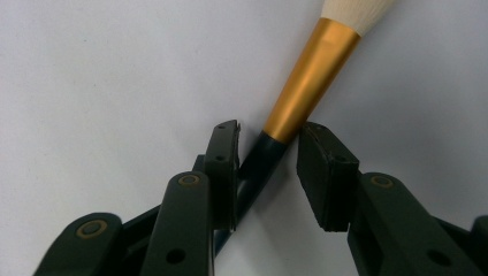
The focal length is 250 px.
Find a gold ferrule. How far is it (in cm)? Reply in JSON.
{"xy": [334, 38], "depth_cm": 8.5}
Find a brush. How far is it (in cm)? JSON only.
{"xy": [350, 17], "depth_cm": 8.1}
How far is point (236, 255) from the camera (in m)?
0.13
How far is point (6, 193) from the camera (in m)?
0.13
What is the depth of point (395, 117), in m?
0.10
